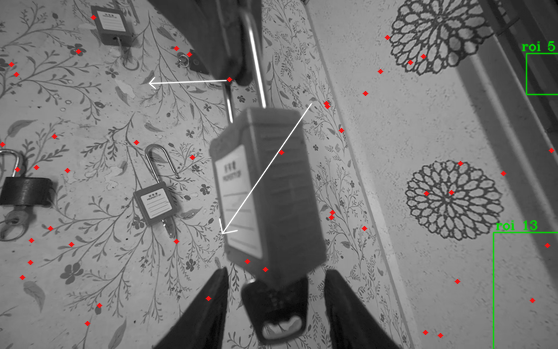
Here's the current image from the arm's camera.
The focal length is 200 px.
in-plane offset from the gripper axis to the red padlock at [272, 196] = Left 1 mm / up 57 mm
